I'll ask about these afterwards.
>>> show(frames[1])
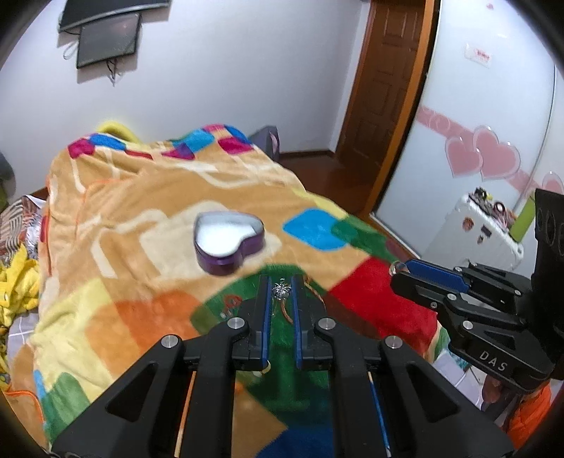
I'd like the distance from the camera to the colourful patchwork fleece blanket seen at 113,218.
Around 288 mm
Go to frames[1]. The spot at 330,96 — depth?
Around 1806 mm
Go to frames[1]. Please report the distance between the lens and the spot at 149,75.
Around 901 mm
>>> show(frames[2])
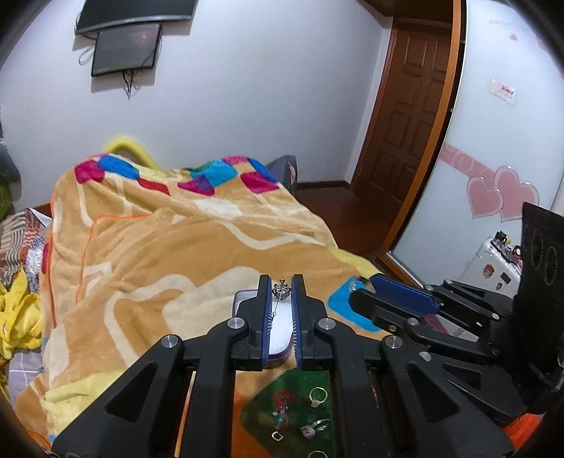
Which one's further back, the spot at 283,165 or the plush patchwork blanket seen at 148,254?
The spot at 283,165
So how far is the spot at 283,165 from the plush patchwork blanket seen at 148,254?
Around 1315 mm
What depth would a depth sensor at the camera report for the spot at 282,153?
Around 1694 mm
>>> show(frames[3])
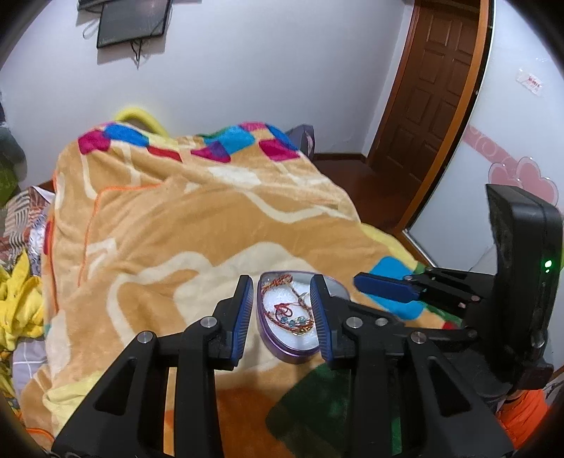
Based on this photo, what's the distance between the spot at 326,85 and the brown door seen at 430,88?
Around 908 mm
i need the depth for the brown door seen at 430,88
Around 1195 mm
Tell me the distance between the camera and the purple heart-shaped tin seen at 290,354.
Around 171 mm
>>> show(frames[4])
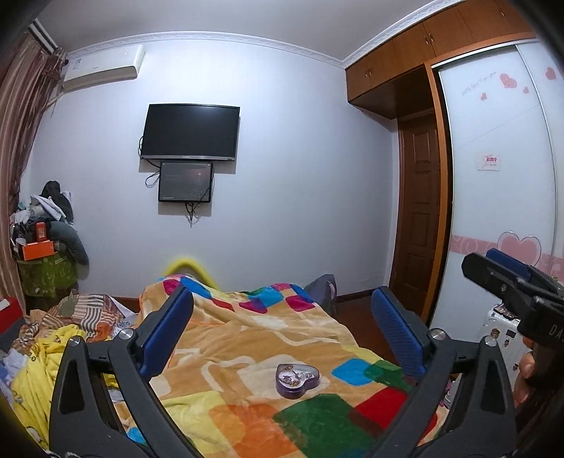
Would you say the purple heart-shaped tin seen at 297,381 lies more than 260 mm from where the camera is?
Yes
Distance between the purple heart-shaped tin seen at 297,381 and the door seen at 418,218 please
Around 2024 mm
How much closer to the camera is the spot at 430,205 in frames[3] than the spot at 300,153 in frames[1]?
1072 mm
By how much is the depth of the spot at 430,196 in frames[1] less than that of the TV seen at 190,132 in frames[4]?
401 mm
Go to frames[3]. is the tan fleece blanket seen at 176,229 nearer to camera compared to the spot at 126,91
Yes
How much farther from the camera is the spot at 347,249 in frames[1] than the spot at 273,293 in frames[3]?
93 mm
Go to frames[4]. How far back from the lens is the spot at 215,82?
Around 1438 mm
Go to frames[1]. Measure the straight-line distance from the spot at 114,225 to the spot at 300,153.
Around 2020 mm
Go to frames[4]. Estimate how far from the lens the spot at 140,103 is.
Around 1247 mm
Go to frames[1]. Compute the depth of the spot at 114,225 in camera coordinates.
Around 277 mm
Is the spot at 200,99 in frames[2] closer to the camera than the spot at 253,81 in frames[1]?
Yes
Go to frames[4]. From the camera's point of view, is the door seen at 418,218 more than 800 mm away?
Yes
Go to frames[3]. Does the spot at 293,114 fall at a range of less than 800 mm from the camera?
No
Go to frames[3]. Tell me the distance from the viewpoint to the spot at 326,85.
Around 1400 mm
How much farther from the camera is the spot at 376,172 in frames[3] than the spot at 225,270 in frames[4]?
361 mm
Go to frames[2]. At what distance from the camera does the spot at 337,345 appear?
Around 66 mm
